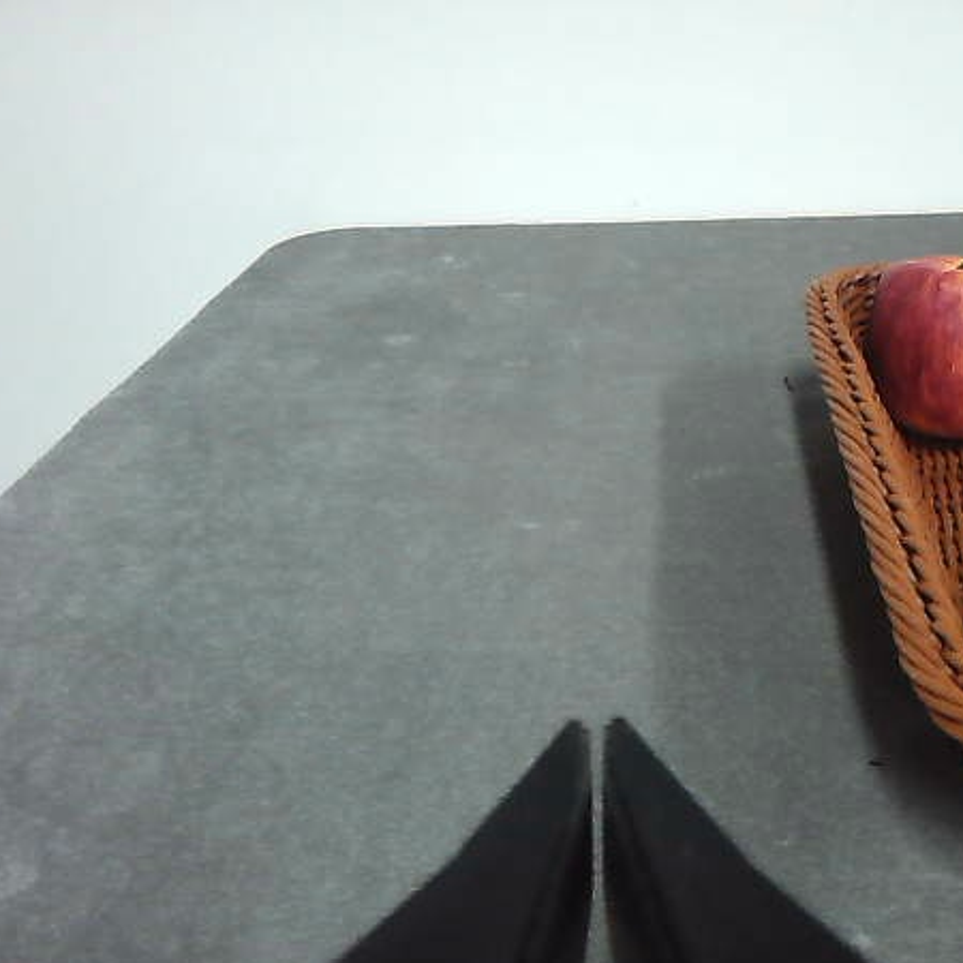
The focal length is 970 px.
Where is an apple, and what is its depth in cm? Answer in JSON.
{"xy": [959, 337], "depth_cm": 35.9}
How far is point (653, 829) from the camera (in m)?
0.09
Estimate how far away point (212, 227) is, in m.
0.72
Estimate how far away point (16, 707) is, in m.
0.30
